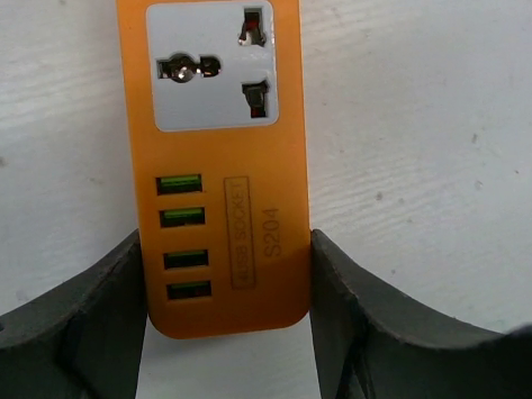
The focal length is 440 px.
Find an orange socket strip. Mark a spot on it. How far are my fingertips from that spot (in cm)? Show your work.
Where the fingertips would meet: at (232, 235), depth ~ 14.8 cm
Orange socket strip: at (225, 224), depth ~ 12.7 cm
Ahead = object depth - fingertip depth = 12.7 - 14.8 = -2.1 cm
Right of the fingertips ~ -0.1 cm
Down from the fingertips ~ -0.7 cm
Straight-line distance = sqrt(ahead**2 + right**2 + down**2) = sqrt((-2.1)**2 + (-0.1)**2 + (-0.7)**2) = 2.2 cm
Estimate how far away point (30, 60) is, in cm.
13.9
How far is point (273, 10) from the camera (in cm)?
12.2
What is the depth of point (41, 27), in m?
0.14
